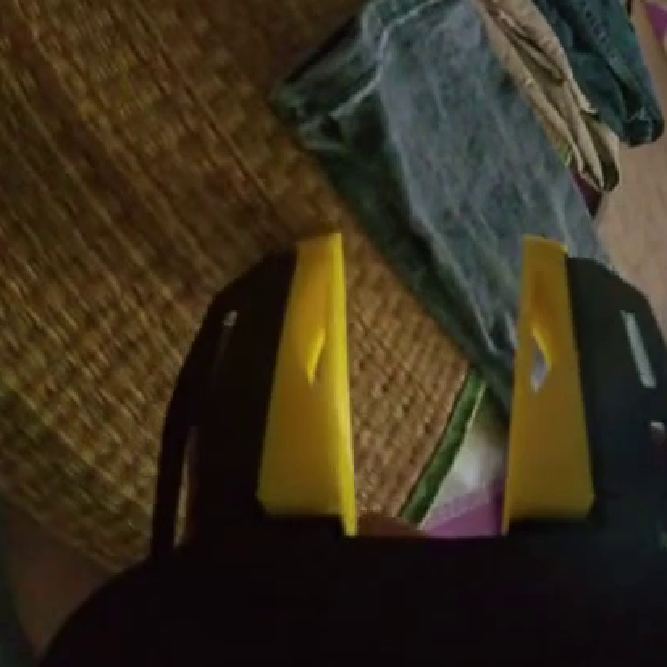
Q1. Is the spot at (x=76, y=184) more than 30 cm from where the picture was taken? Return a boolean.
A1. False

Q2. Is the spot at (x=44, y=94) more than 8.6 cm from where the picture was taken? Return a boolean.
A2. True

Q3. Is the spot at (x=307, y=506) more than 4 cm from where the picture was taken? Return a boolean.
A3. True

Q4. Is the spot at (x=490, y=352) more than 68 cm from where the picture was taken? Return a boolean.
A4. False

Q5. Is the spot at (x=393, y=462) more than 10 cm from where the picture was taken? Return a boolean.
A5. True

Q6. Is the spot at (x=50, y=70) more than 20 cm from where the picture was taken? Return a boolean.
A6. False

